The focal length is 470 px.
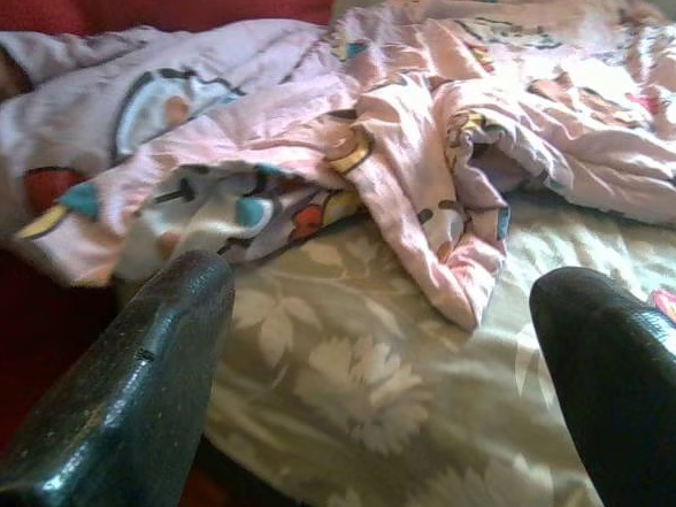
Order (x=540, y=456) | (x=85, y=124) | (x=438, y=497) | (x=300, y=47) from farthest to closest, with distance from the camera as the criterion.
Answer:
1. (x=300, y=47)
2. (x=85, y=124)
3. (x=438, y=497)
4. (x=540, y=456)

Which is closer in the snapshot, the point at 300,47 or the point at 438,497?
the point at 438,497

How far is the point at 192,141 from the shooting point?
48.6 centimetres

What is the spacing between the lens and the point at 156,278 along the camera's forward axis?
3.36 inches

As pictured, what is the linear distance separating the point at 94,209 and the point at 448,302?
1.033ft

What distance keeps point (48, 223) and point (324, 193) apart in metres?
0.236

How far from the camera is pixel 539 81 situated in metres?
0.766

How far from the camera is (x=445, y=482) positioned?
1.182ft

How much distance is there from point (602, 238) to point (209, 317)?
508 mm

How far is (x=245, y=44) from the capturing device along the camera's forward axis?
0.628 meters

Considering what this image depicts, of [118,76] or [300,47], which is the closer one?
[118,76]

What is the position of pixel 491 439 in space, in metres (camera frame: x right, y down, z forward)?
(0.113, 0.137, 0.336)

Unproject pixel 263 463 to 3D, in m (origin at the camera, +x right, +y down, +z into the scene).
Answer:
(-0.078, 0.224, 0.491)

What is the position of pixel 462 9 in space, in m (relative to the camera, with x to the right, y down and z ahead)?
(0.274, -0.535, 1.013)

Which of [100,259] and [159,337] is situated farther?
[100,259]

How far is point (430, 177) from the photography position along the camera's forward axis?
442 millimetres

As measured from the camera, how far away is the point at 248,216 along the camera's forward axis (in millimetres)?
396

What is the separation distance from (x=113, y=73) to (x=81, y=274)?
0.755 ft

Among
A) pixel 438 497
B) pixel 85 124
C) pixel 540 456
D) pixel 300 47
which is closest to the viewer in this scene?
pixel 540 456

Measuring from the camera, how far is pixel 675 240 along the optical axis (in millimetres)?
499

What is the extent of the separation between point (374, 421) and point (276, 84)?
44.5cm

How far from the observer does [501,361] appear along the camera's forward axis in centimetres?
35.7

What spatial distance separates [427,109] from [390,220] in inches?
6.57
